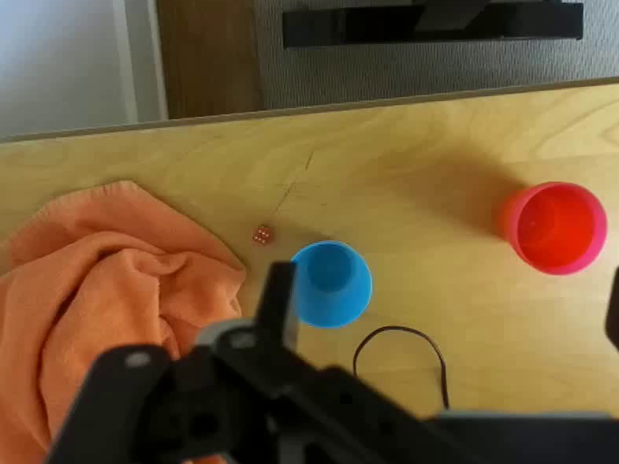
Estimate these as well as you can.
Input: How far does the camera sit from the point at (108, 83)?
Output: 1.052 m from the camera.
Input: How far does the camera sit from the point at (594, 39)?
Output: 1.261 m from the camera.
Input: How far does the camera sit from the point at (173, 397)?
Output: 0.110 m from the camera.
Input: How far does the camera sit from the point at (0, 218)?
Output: 0.600 m from the camera.
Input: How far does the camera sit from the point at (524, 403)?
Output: 0.585 m from the camera.
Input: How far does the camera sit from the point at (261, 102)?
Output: 1.324 m from the camera.
